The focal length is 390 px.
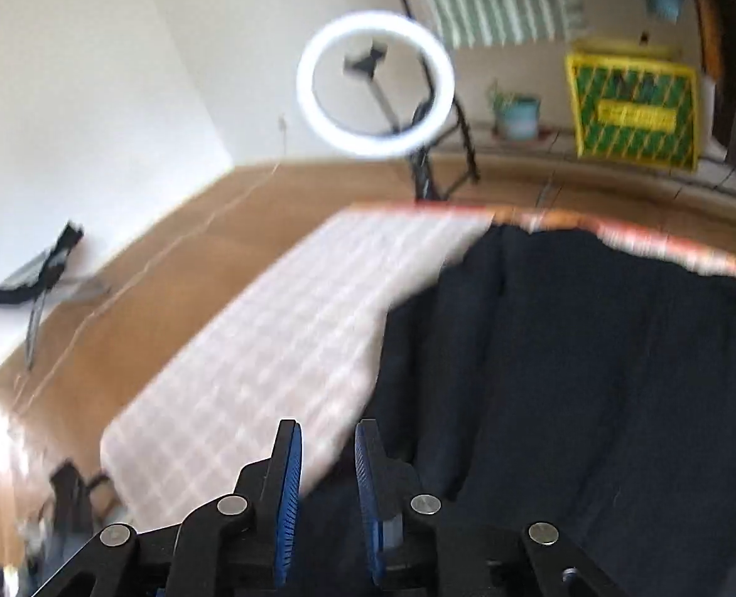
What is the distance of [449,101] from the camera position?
550 millimetres

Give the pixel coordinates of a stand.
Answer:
[375, 84]

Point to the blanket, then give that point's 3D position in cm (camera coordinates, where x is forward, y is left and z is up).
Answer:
(259, 365), at (45.4, 13.2, -8.1)

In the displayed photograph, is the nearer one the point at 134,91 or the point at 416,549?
the point at 416,549

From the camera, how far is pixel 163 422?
42.3 centimetres

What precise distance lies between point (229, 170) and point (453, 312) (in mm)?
2634

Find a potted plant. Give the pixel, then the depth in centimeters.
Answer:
[514,113], 91.7 centimeters

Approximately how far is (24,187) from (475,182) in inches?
93.94

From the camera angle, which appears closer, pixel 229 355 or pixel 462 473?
pixel 462 473

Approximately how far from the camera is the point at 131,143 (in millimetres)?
2005

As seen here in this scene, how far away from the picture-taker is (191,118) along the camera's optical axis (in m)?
2.269

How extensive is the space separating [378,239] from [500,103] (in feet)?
2.197

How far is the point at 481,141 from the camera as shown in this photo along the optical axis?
1113mm

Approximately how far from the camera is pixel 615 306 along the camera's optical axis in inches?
13.41

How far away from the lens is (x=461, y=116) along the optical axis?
3.942 ft

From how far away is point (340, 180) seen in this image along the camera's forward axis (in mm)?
1745

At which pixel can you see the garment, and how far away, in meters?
(616, 390), 0.275 meters

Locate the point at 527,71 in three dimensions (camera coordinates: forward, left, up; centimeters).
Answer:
(102.6, -53.1, 74.5)

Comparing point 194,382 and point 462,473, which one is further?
point 194,382

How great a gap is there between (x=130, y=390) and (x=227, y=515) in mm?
1145

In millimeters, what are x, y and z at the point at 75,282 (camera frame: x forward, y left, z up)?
(1812, 1719, 134)
